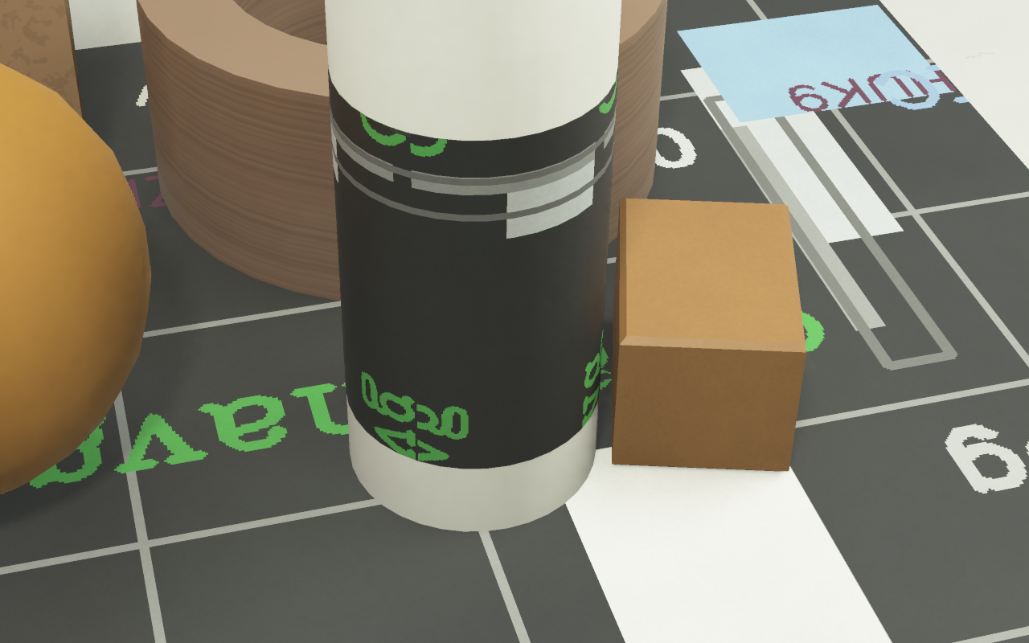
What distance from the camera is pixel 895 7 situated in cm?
47.1

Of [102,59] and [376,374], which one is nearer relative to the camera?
[376,374]

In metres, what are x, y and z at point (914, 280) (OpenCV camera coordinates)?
(0.082, -0.008, 0.380)

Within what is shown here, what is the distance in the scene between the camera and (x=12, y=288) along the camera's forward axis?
28.4cm

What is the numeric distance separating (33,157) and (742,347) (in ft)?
0.398

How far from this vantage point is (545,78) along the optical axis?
26.8 cm

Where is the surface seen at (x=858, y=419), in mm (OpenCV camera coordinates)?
(65, 18, 347)

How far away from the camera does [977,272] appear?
0.383 metres

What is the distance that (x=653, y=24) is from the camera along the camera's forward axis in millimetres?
370

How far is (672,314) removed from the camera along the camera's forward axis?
0.322 m

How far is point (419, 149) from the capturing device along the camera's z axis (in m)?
0.274

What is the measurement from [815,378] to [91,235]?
14.1 cm

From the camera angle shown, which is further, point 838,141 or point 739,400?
point 838,141

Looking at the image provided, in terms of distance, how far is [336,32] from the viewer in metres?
0.274

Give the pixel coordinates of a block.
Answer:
[705, 336]

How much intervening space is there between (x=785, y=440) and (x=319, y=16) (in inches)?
6.48

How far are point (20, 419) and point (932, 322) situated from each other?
0.590 feet
